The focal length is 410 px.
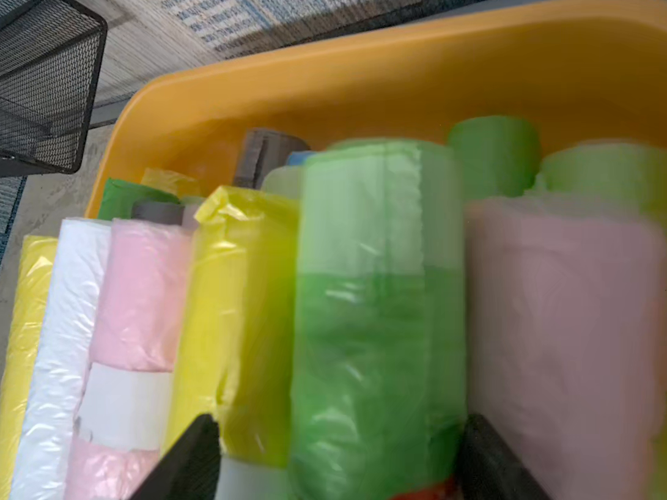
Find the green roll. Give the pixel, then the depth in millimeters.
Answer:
(369, 323), 95 millimeters

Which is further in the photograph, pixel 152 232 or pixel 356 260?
pixel 152 232

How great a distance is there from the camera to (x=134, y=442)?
0.473 feet

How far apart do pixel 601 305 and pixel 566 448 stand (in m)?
0.03

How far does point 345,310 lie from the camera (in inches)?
3.85

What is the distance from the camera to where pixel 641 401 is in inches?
4.05

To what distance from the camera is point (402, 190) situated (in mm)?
97

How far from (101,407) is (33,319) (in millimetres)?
92

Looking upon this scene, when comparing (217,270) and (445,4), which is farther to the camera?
(445,4)

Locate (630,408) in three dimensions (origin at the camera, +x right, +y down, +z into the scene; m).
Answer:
(0.071, 0.035, 0.102)

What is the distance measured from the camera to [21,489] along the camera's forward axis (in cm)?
17.5

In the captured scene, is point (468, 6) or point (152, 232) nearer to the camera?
point (152, 232)

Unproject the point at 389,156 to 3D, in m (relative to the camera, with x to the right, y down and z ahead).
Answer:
(0.014, -0.022, 0.099)

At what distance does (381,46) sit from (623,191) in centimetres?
10.8

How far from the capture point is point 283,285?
11.5 centimetres

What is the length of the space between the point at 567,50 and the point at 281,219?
121 millimetres

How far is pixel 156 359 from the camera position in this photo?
5.74 inches

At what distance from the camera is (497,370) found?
0.11 metres
